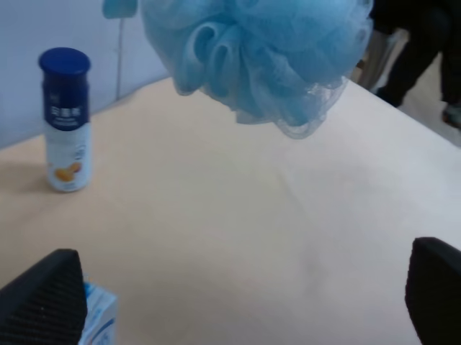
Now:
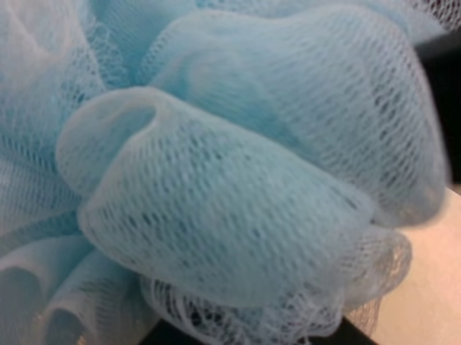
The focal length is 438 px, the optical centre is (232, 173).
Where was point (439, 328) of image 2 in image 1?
[401, 220]
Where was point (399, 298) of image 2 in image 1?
[372, 198]
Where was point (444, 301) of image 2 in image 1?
[407, 203]
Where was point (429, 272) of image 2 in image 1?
[398, 183]
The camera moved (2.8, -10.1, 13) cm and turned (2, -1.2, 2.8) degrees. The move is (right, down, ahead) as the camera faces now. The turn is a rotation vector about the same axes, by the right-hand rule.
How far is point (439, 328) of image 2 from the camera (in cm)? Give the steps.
Same point in image 1: (401, 220)
Lens distortion: small
Without the rotation = (401, 220) rotated by (-2, 1.2, -2.8) degrees = (415, 227)
Parallax in y = 227 − 328 = -101 px
Pixels from centre = 227 − 173 = 54 px
Depth = (focal length × move down − pixels from centre × move ahead) / parallax = (438 × (-10.1) − 54 × 13) / (-101) = (-4423.8 − 702) / (-101) = -5125.8 / (-101) = 50.8 cm
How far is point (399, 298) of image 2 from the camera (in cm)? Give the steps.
Same point in image 1: (372, 198)
Lens distortion: small
Without the rotation = (372, 198) rotated by (-2, 1.2, -2.8) degrees = (384, 206)
Parallax in y = 206 − 298 = -92 px
Pixels from centre = 206 − 173 = 33 px
Depth = (focal length × move down − pixels from centre × move ahead) / parallax = (438 × (-10.1) − 33 × 13) / (-92) = (-4423.8 − 429) / (-92) = -4852.8 / (-92) = 52.7 cm
